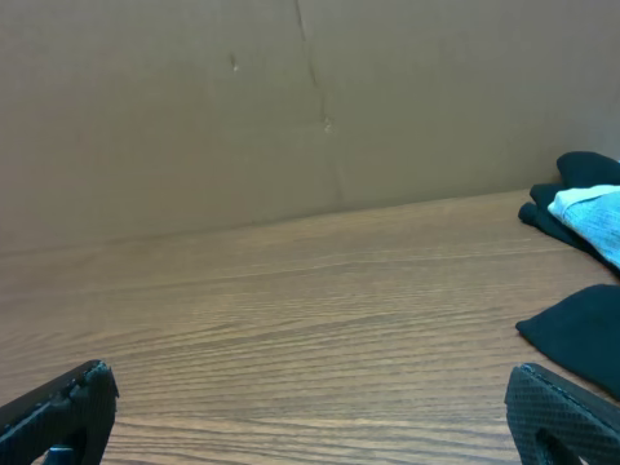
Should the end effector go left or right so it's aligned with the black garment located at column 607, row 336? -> Right, no doubt.
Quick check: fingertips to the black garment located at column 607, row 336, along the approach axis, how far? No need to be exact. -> Close to 176 millimetres.
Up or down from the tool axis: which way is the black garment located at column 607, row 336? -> Move down.
